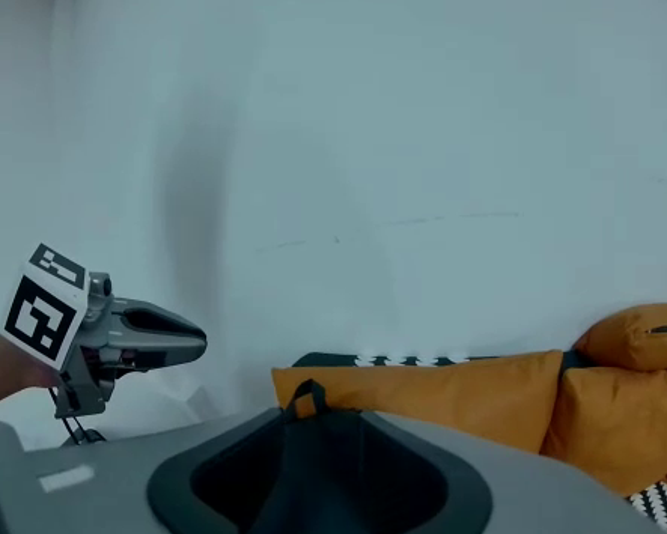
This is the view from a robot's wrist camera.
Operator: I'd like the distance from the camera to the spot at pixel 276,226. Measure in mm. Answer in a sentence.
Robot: Seen from the camera, the spot at pixel 276,226 lies at a depth of 476 millimetres.
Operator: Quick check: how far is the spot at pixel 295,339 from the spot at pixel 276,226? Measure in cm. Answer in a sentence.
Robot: The vector from the spot at pixel 295,339 to the spot at pixel 276,226 has a length of 28.9 centimetres.
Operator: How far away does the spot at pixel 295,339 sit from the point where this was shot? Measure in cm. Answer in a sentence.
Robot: The spot at pixel 295,339 is at a depth of 56.4 centimetres.
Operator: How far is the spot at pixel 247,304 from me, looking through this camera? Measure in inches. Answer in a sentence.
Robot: Measured from the camera, the spot at pixel 247,304 is 22.5 inches away.
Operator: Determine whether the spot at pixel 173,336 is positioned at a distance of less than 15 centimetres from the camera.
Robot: no
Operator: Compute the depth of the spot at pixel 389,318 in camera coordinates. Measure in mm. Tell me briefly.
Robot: The spot at pixel 389,318 sits 469 millimetres from the camera.
